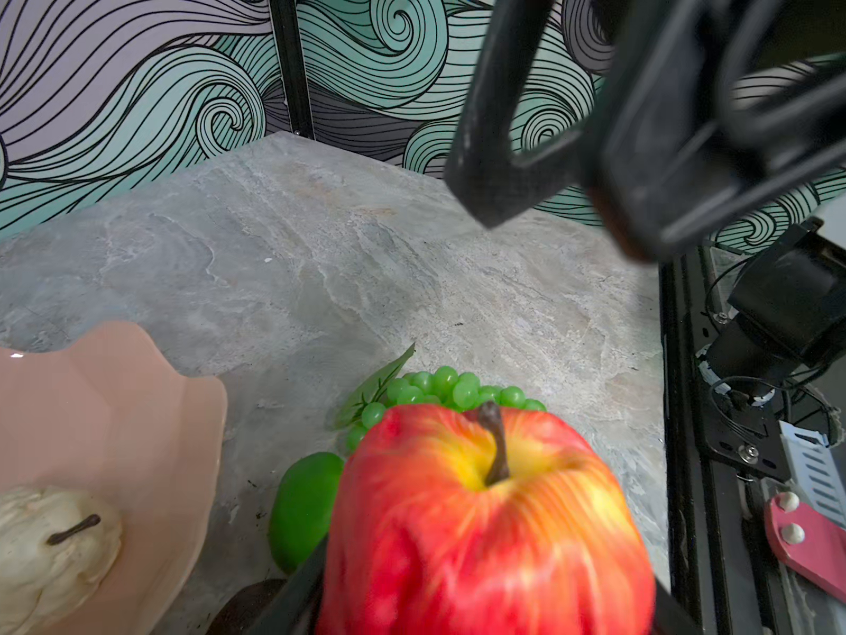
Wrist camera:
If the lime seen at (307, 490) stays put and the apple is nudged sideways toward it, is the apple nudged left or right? left
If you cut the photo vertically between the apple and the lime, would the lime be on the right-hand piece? no
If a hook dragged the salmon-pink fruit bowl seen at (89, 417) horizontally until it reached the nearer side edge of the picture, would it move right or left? left
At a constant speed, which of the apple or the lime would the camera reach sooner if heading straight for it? the apple
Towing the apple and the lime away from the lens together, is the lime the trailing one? no
